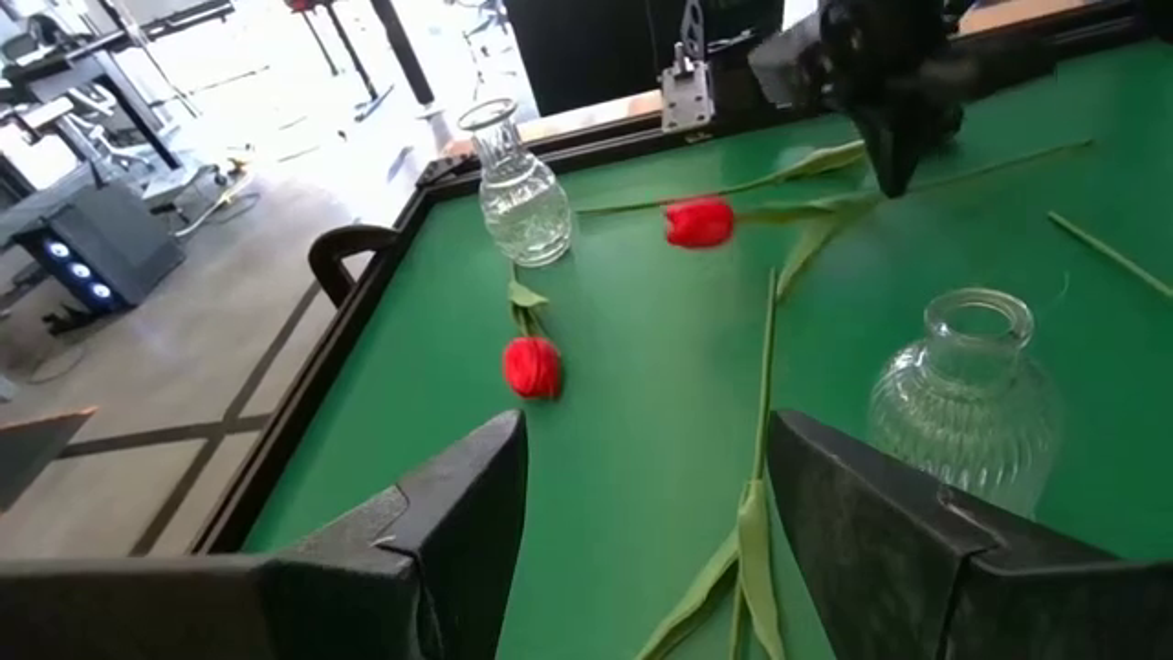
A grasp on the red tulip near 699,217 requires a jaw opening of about 4.8 cm.
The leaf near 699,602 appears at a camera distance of 26.4 cm.
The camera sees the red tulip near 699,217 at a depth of 42.6 cm.
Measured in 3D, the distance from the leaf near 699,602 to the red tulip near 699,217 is 26.2 cm.
